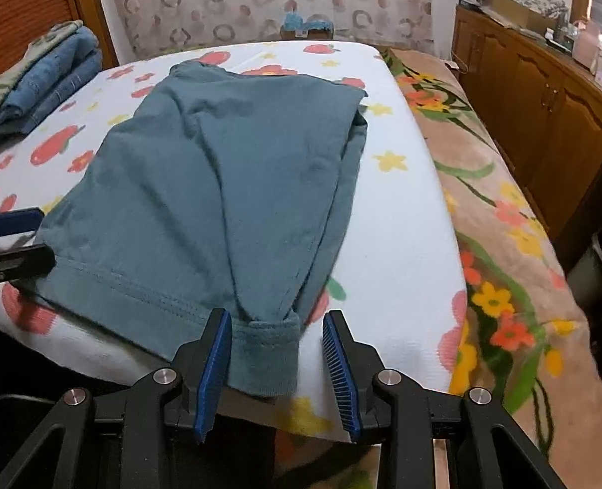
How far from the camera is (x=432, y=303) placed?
0.447 ft

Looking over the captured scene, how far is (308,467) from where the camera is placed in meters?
0.290

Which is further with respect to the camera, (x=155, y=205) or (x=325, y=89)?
(x=325, y=89)

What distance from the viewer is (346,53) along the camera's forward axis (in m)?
0.341

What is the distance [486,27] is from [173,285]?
6.556 feet

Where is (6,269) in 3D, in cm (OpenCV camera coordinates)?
(-16.0, 1.4, 12.1)

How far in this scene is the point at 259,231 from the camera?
15.4 cm

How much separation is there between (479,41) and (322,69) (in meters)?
1.787

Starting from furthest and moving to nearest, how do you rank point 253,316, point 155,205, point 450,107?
point 450,107
point 155,205
point 253,316

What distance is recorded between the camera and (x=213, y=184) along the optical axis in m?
0.177

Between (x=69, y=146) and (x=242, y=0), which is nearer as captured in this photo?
(x=69, y=146)

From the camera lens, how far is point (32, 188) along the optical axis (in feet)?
0.718

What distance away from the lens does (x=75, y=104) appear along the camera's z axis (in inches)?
13.15

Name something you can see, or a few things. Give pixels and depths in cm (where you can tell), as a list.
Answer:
- floral blanket [505,250]: 45.7 cm
- wooden cabinet [555,110]

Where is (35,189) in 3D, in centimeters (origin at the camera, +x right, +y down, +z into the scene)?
(-24.0, -5.1, 21.7)

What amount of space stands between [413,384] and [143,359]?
116 mm

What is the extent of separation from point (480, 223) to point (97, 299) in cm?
55.4

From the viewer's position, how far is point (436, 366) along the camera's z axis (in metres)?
0.119
